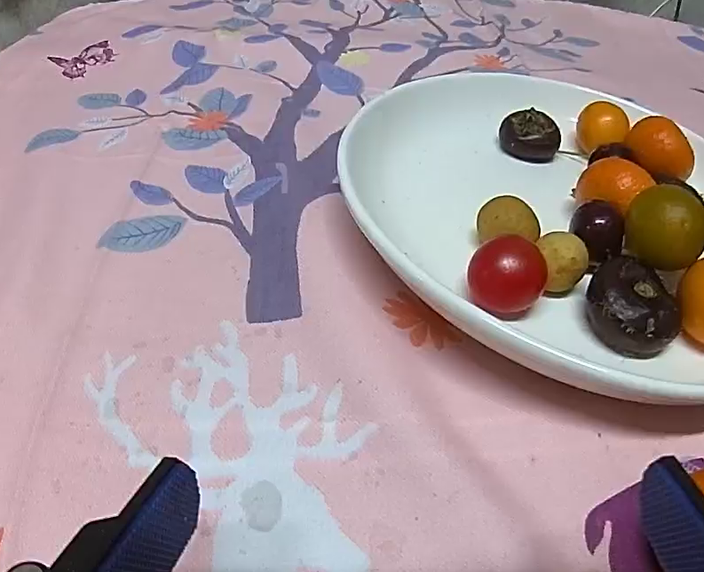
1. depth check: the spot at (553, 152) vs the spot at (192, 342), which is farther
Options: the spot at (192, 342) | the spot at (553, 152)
the spot at (553, 152)
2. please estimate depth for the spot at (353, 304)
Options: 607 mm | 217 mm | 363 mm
217 mm
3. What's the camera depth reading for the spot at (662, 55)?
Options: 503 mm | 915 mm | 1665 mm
503 mm
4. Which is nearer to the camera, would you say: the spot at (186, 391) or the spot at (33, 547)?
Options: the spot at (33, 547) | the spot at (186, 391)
the spot at (33, 547)
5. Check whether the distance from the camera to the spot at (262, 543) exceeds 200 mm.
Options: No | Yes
No
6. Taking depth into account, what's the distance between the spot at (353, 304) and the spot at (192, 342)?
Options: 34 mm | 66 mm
66 mm
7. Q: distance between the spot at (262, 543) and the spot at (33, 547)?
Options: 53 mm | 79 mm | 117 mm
79 mm
